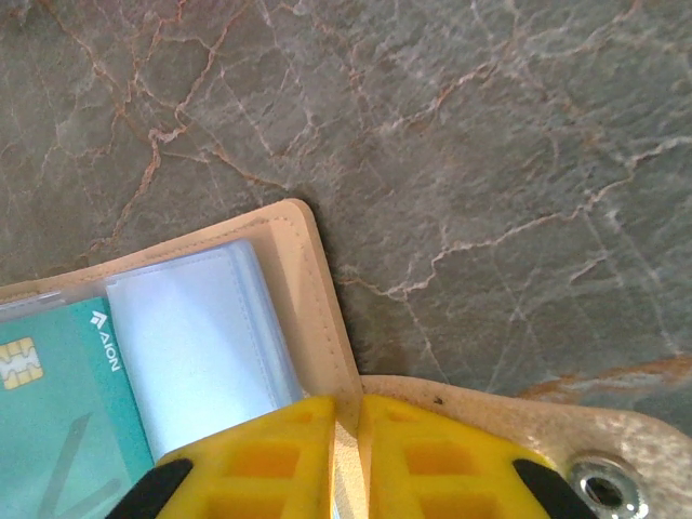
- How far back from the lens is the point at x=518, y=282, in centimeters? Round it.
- Depth: 7 centimeters.
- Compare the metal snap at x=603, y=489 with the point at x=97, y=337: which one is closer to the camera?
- The metal snap at x=603, y=489 is closest.
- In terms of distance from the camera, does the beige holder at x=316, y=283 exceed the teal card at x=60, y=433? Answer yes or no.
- no
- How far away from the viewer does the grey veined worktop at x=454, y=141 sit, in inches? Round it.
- 3 inches or so.
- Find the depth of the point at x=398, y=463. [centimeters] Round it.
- Roughly 6 centimeters.
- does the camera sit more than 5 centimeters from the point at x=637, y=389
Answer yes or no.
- yes
